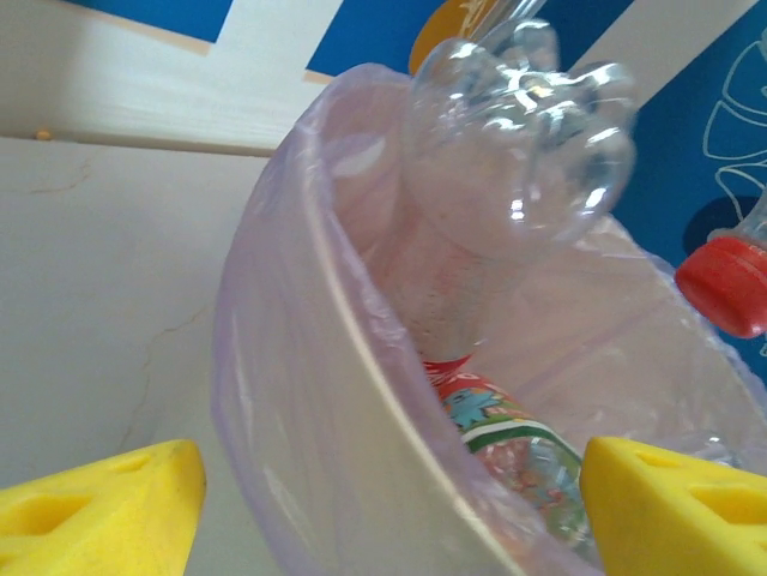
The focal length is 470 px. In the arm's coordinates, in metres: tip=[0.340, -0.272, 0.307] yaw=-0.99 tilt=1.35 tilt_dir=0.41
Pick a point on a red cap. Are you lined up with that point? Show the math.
Red cap: at (725, 282)
Spot straight below the gripper: (392, 462)
Gap right in the picture ≈ 0.087 m
Gap up in the picture ≈ 0.059 m
Picture right, in the arm's axes = (cos(yaw), sin(yaw)) = (cos(-0.99), sin(-0.99)) = (0.549, -0.836)
Picture up, in the arm's axes = (-sin(yaw), cos(yaw)) = (0.836, 0.549)
Move = gap right × picture right + gap up × picture up = 0.087 × (0.549, -0.836) + 0.059 × (0.836, 0.549) = (0.097, -0.040) m
Target = tip + move = (0.340, -0.272) + (0.097, -0.040) = (0.437, -0.312) m
Length of the move = √(0.097² + (-0.040)²) = 0.105 m
Lined up (within 0.02 m)? 0.105 ≥ 0.02, so no
